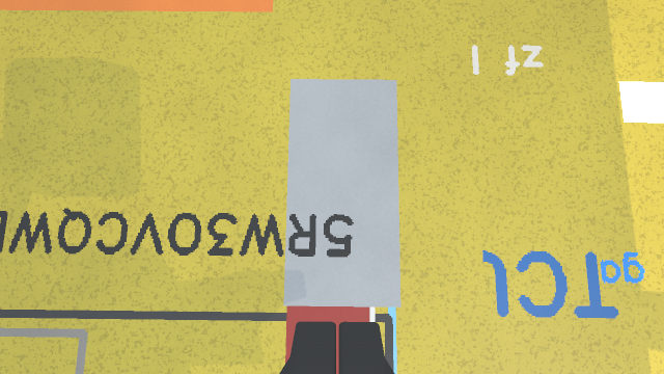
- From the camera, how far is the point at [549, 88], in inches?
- about 6.5 in
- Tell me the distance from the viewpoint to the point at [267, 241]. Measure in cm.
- about 15.4 cm
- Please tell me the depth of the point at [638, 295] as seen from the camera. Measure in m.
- about 0.150 m
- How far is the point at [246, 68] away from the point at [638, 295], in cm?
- about 16.2 cm
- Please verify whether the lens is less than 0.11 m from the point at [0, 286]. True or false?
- false
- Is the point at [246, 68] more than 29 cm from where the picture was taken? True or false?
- false
